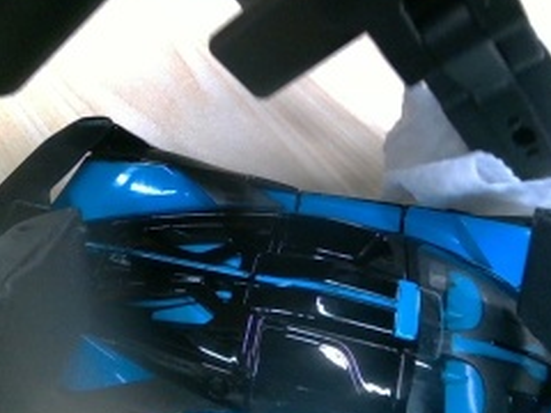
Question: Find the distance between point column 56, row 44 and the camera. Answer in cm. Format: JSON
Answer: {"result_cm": 11.8}

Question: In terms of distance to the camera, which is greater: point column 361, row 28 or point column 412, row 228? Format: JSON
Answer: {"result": "point column 412, row 228"}

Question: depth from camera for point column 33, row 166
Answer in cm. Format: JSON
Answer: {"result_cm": 11.1}

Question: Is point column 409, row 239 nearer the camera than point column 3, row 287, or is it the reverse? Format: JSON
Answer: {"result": "point column 3, row 287"}

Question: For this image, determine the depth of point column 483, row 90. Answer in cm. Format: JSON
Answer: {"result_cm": 9.8}

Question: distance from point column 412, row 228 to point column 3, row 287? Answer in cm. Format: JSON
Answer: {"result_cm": 8.3}

